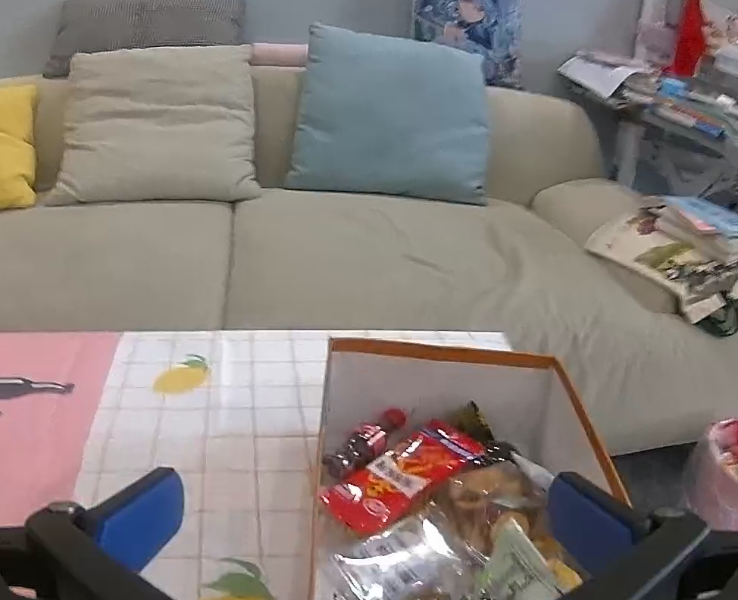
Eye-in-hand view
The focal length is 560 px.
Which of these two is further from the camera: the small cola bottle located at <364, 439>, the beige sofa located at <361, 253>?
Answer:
beige sofa
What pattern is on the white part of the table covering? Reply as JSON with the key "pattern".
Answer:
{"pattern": "grid"}
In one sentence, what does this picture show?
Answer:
A gripper with blue pads is held over a table with an open box of packaged items, in front of a sofa with cushions.
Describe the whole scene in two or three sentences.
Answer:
This is a living space with a beige sofa holding several cushions, and a desk piled with papers and books to the right. In front is a table with a pink and white covering, where an open box holds a small dark bottle with a red cap, a red packet and other wrapped items. Two blue-padded gripper fingers reach in from the bottom corners.
